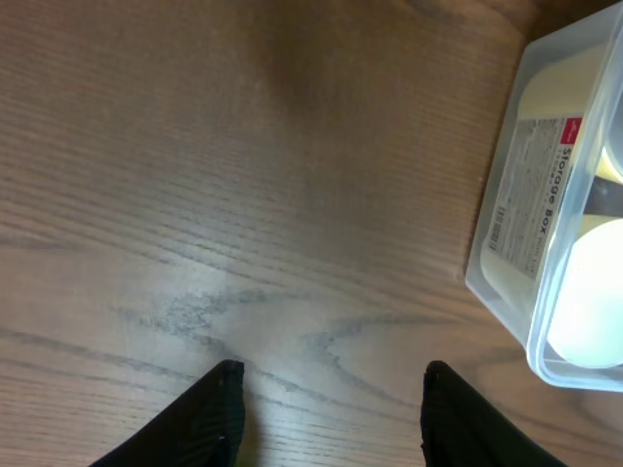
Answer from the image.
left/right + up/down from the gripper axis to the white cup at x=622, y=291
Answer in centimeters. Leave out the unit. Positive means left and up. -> (-14.6, -4.1)
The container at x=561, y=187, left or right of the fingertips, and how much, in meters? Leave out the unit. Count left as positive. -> -0.105
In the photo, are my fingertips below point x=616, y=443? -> No
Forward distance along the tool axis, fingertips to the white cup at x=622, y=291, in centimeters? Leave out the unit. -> 10.2
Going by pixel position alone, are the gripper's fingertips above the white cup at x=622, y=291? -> No
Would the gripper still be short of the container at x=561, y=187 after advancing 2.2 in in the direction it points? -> Yes
